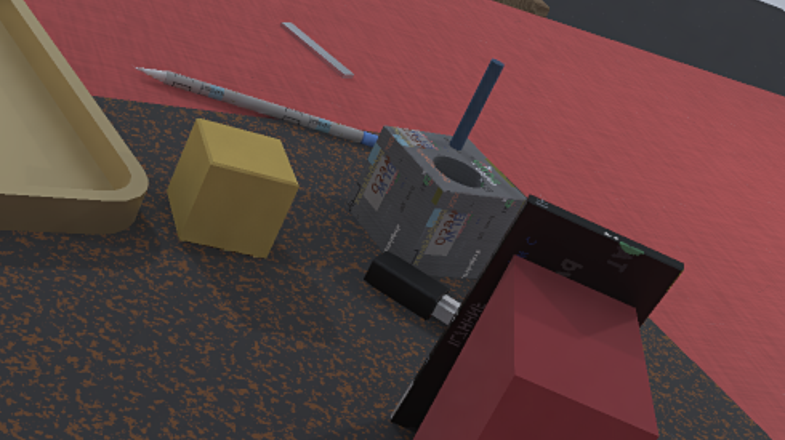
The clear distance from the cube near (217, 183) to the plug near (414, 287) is 2.0 inches.
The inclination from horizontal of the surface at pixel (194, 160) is 90 degrees.
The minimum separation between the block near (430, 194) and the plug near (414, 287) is 0.4 inches.
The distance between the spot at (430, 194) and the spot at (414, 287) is 1.9 inches.
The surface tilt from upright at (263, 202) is 0 degrees.
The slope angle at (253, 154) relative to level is 0 degrees.
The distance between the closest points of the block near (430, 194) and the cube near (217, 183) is 2.6 inches.
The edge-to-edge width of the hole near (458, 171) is 1.1 inches.
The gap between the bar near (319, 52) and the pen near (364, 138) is 3.6 inches.
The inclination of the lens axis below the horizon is 24 degrees.
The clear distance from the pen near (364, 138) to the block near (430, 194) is 2.6 inches.
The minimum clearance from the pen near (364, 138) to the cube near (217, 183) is 4.6 inches.
